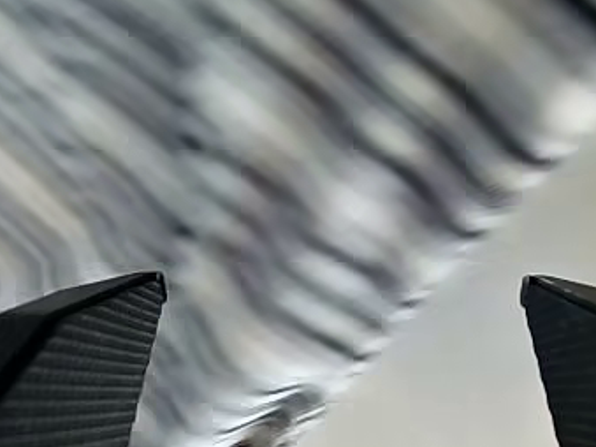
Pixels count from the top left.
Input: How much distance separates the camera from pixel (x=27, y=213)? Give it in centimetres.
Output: Roughly 15.5 centimetres.
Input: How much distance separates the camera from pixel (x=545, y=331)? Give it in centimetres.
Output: Roughly 8.4 centimetres.
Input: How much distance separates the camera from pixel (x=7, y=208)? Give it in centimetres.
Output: Roughly 15.9 centimetres.
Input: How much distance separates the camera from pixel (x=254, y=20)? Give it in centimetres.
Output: Roughly 10.9 centimetres.
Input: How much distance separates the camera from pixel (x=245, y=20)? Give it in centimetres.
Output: Roughly 11.0 centimetres.
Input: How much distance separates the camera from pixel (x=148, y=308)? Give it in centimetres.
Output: Roughly 9.7 centimetres.
